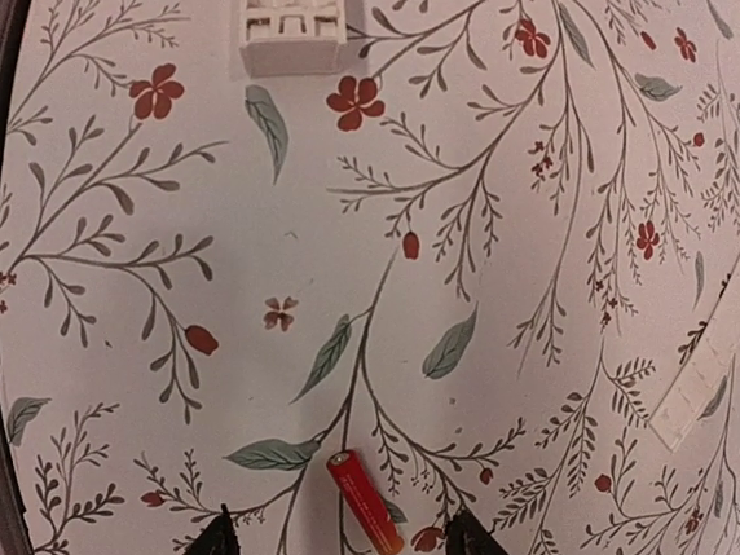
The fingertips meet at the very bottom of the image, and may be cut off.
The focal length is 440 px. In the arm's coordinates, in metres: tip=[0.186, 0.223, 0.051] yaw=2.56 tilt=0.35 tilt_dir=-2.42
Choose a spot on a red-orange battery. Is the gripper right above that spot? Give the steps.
Red-orange battery: at (361, 494)
Where the gripper would land: (327, 456)
Gap right in the image ≈ 0.010 m
Gap up in the image ≈ -0.012 m
Image right, in the arm's axes = (cos(yaw), sin(yaw)) = (cos(2.56), sin(2.56)) = (-0.836, 0.549)
Image up, in the arm's axes = (-sin(yaw), cos(yaw)) = (-0.549, -0.836)
Move = gap right × image right + gap up × image up = 0.010 × (-0.836, 0.549) + (-0.012) × (-0.549, -0.836) = (-0.002, 0.016) m
Target = tip + move = (0.186, 0.223) + (-0.002, 0.016) = (0.184, 0.239) m
Length of the move = √((-0.002)² + 0.016²) = 0.016 m
Lined up (within 0.02 m)? 0.016 < 0.02, so yes
